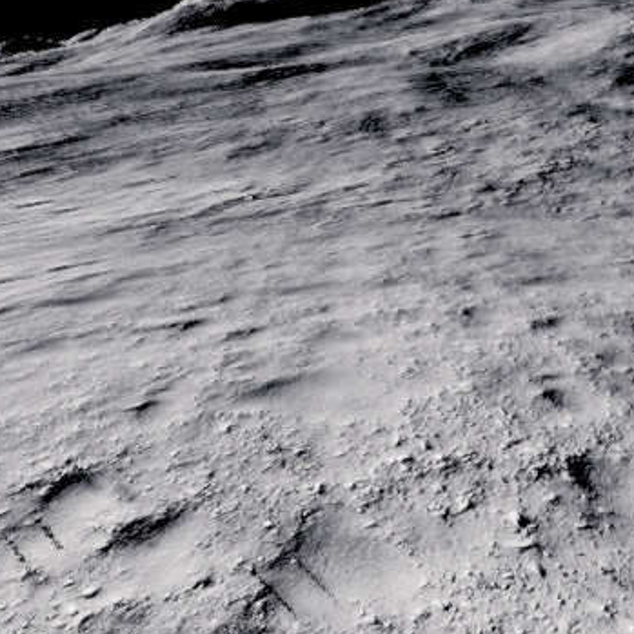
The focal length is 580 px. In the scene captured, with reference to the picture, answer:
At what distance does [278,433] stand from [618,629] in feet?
9.84

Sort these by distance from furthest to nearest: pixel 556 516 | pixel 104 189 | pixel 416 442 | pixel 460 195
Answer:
pixel 104 189
pixel 460 195
pixel 416 442
pixel 556 516

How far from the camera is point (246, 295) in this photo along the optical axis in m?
10.2

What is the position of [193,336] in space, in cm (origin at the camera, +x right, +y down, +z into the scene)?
(-176, 27, 820)

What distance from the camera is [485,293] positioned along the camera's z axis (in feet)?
31.2

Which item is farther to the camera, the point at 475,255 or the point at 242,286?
the point at 475,255

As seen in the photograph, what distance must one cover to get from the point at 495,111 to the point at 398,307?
94.9ft

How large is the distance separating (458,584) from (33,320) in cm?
833

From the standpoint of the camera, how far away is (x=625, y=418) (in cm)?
540

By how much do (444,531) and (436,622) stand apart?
77cm

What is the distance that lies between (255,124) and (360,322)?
32.9 m

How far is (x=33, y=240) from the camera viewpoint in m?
17.2

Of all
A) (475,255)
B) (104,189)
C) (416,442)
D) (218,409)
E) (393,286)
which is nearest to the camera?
(416,442)

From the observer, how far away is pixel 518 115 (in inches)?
1260

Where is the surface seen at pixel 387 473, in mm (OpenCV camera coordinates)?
(553, 1223, 4672)

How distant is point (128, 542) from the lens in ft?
13.4

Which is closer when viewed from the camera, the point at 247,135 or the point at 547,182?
the point at 547,182

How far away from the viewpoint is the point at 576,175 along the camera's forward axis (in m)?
20.3

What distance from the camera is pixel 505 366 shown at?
657cm

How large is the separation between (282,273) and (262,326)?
3149 millimetres

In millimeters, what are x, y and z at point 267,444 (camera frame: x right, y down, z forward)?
(-444, 1122, 5221)

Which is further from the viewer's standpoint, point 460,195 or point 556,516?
point 460,195

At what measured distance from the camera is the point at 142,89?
58.5 meters
